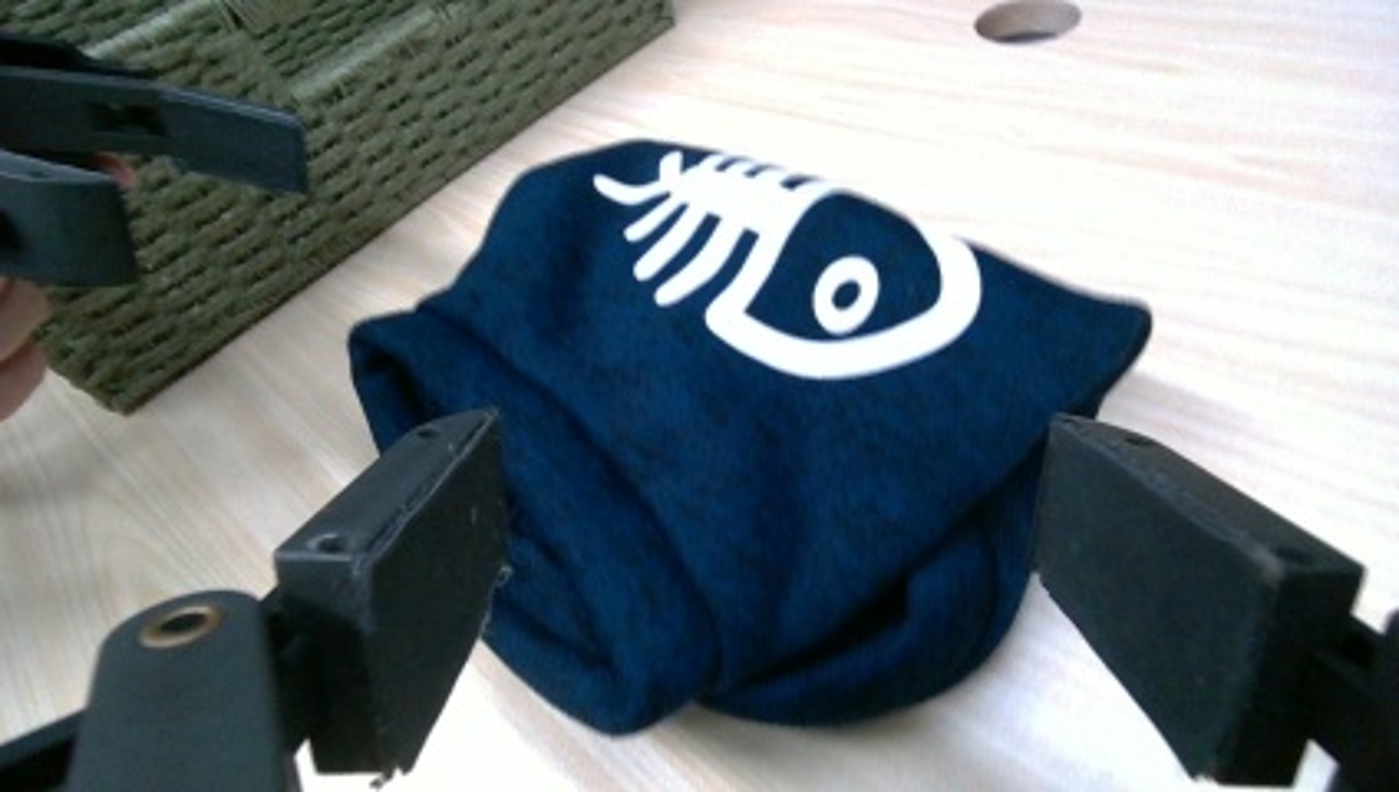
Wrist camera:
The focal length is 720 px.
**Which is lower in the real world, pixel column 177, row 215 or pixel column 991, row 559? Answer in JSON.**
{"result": "pixel column 991, row 559"}

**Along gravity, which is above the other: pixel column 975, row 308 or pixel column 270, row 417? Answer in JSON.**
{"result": "pixel column 975, row 308"}

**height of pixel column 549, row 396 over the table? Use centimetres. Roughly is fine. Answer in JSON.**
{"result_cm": 4}

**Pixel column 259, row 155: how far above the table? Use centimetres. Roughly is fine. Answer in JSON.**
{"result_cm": 10}

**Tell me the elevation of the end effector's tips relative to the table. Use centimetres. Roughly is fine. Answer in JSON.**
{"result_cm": 10}

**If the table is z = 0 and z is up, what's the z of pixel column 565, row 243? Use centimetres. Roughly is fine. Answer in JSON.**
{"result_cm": 5}

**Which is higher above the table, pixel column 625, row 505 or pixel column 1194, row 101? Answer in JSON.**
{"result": "pixel column 625, row 505"}

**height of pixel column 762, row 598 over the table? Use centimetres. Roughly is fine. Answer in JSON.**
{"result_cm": 3}

